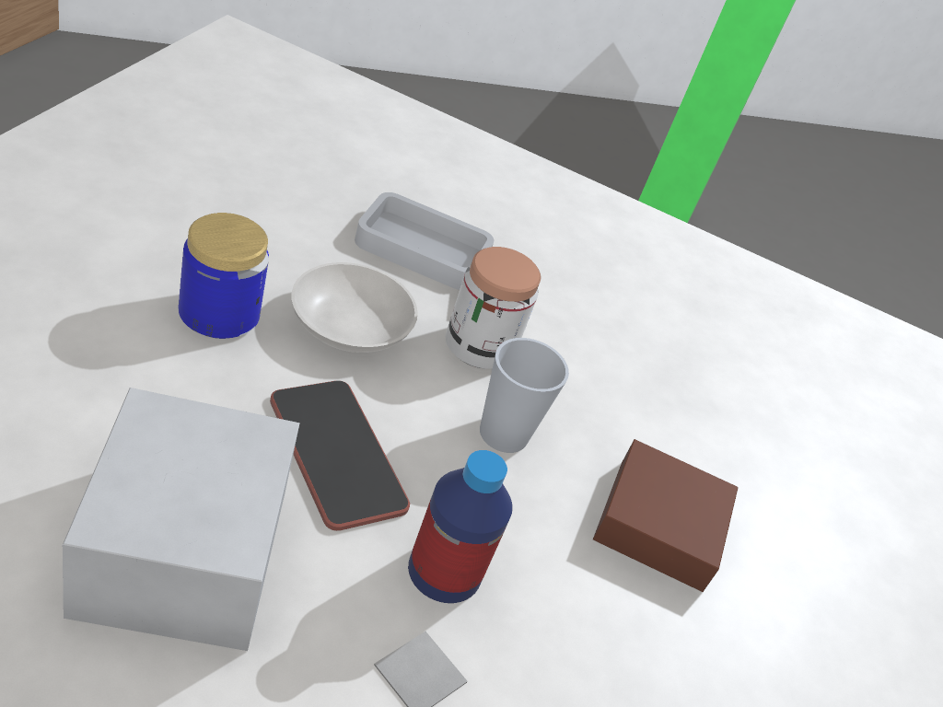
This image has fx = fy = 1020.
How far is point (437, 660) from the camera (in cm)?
75.9
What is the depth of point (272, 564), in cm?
78.6
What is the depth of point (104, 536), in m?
0.666
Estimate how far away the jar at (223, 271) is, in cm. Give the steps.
Actual span: about 11.3 cm
Edges: (215, 337), (231, 213)
Apparent span = sqrt((231 - 215)^2 + (337 - 213)^2) = 125 px
Depth = focal length * actual span / apparent span = 1020 * 11.3 / 125 = 92.2 cm
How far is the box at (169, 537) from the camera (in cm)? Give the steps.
Actual span: about 16.8 cm
Edges: (149, 632), (198, 402)
Apparent span = sqrt((198 - 149)^2 + (632 - 402)^2) = 235 px
Depth = focal length * actual span / apparent span = 1020 * 16.8 / 235 = 72.9 cm
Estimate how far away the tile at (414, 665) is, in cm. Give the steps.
Actual span: about 4.8 cm
Edges: (400, 647), (441, 699)
Apparent span = sqrt((441 - 400)^2 + (699 - 647)^2) = 66 px
Depth = focal length * actual span / apparent span = 1020 * 4.8 / 66 = 74.2 cm
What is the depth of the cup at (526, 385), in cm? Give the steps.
Actual span: about 10.4 cm
Edges: (512, 452), (537, 340)
Apparent span = sqrt((537 - 512)^2 + (452 - 340)^2) = 115 px
Depth = focal length * actual span / apparent span = 1020 * 10.4 / 115 = 92.2 cm
